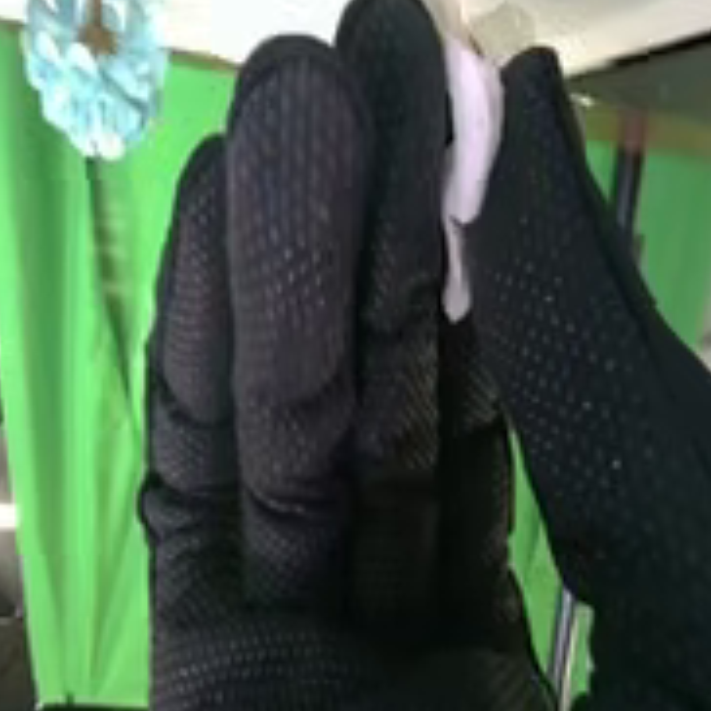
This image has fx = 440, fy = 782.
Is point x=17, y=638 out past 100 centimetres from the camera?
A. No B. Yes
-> B
